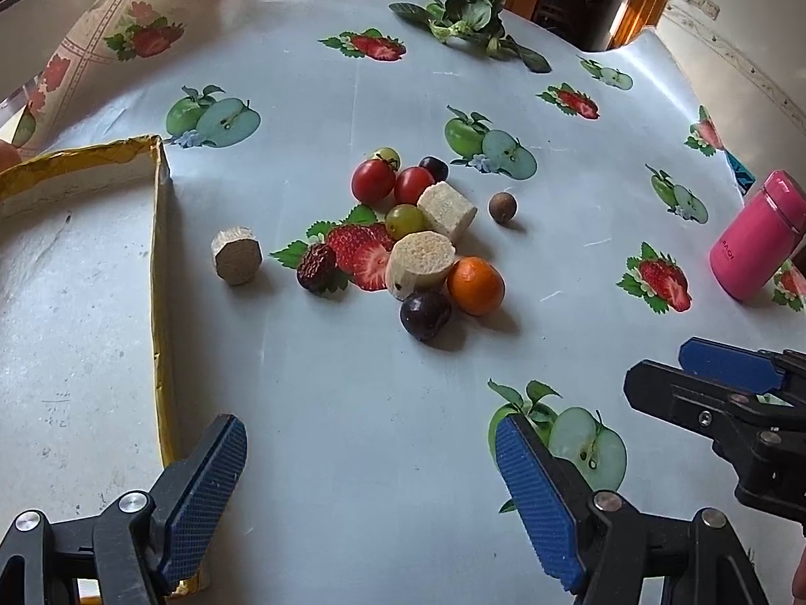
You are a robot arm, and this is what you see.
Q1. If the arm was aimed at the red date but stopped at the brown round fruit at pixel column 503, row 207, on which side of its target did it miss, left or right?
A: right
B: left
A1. A

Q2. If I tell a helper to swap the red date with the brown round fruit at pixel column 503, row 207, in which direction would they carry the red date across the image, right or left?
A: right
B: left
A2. A

